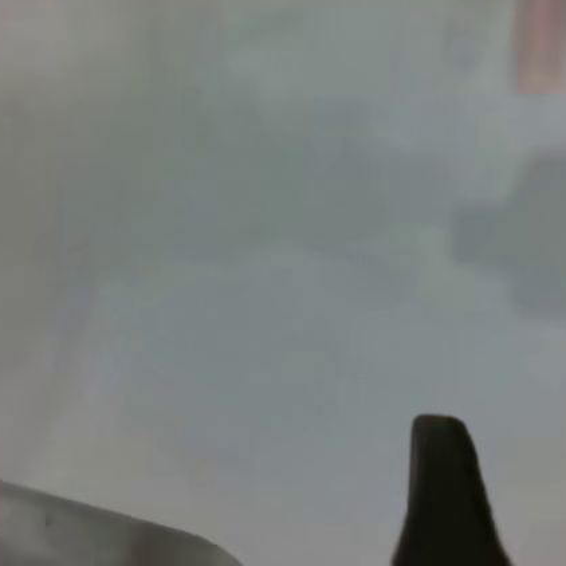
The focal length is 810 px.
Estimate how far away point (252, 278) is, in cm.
33.3
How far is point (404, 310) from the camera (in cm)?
32.0
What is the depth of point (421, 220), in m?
0.312
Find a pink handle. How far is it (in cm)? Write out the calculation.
Position in the image: (539, 22)
Edges: (523, 5), (560, 8)
Size in the image = √((560 − 523)² + (8 − 5)²) = 37 px
True size ≈ 1.1 cm
Distance = focal length × true size / size in the image = 810 × 1.1 / 37 = 24.1 cm
